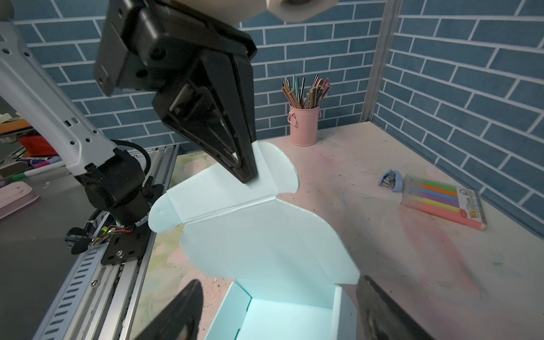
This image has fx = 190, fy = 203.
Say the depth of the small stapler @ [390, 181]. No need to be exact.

~18 inches.

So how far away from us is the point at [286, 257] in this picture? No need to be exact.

~7 inches.

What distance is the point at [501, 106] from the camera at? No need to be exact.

~16 inches.

